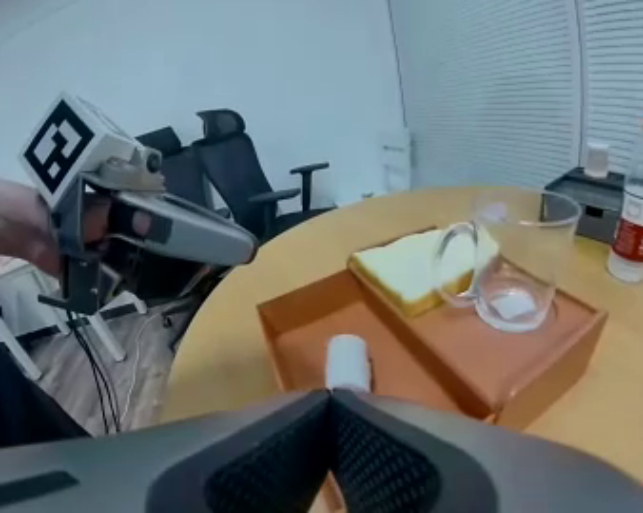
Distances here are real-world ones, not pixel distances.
Prompt: Between the spot at pixel (x=339, y=130) and the spot at pixel (x=468, y=266), what's the distance?
Response: 1.70 metres

Prompt: distance camera the spot at pixel (x=322, y=54)
Response: 1.53 metres

Prompt: Distance of the spot at pixel (x=482, y=6) from the lens?
Response: 0.77 metres

Prompt: How far does the camera sit from the spot at pixel (x=415, y=116)?
Response: 1.49 metres

